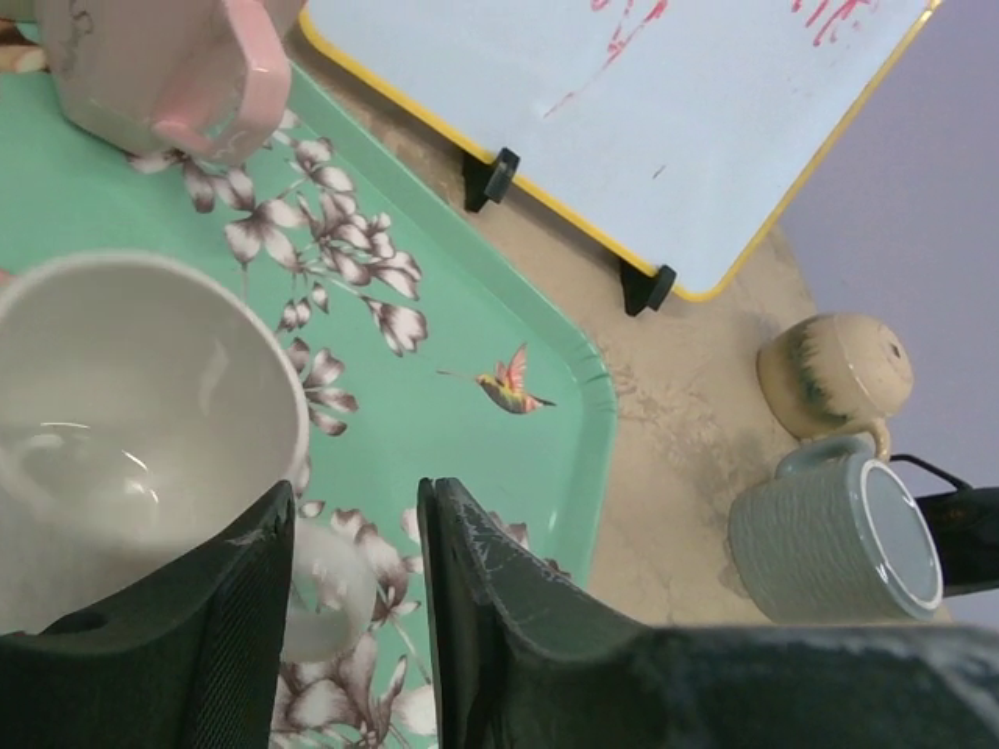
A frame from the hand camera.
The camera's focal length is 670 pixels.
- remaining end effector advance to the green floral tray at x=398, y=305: 17 centimeters
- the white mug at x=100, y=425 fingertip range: 11 centimeters
